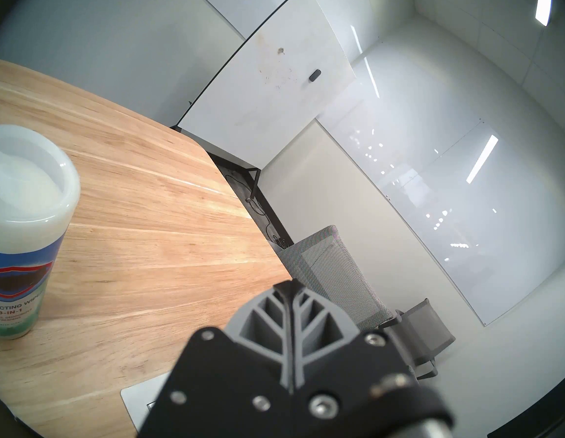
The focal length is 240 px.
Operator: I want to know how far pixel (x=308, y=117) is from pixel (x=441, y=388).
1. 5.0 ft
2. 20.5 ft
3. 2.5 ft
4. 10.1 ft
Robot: 4
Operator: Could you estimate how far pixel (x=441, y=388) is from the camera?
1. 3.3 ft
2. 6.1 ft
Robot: 2
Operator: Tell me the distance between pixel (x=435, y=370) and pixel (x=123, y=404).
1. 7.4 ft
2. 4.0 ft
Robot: 1
